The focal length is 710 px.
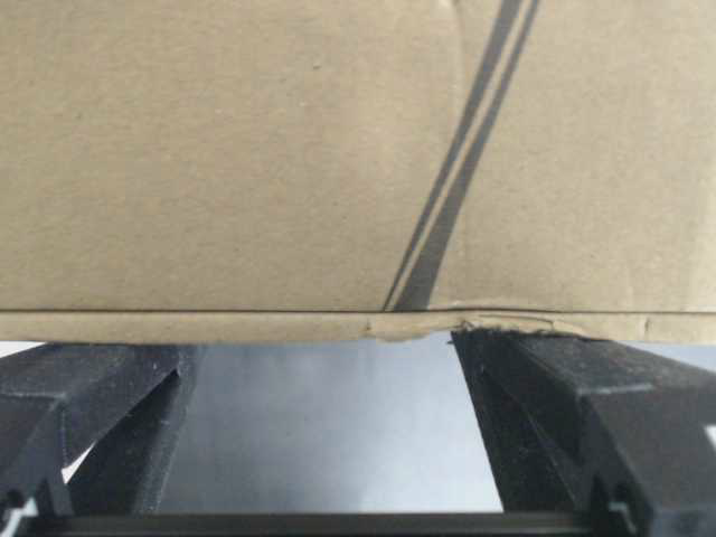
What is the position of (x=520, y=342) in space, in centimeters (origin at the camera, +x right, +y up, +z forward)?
(2.8, -1.3, 11.5)

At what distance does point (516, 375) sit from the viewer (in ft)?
0.383

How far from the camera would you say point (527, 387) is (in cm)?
11.1

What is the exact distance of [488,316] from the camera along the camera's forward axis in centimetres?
11.2

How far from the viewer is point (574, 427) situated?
0.093 meters

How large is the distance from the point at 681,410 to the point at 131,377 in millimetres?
80

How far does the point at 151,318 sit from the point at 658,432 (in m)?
0.073

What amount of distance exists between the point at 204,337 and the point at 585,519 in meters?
0.060

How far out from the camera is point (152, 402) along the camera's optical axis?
14.0cm

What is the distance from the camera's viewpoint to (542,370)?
0.103 metres

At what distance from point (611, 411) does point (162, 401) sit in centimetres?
8.8

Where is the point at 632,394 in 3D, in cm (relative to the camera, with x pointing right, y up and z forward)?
(3.6, -1.6, 8.9)

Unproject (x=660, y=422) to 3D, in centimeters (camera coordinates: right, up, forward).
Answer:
(3.7, -1.9, 8.3)

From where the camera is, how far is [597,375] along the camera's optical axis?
97 mm

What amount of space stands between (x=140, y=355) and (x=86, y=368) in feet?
0.055

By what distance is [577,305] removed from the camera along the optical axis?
113mm

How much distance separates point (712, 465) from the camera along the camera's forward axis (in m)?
0.076
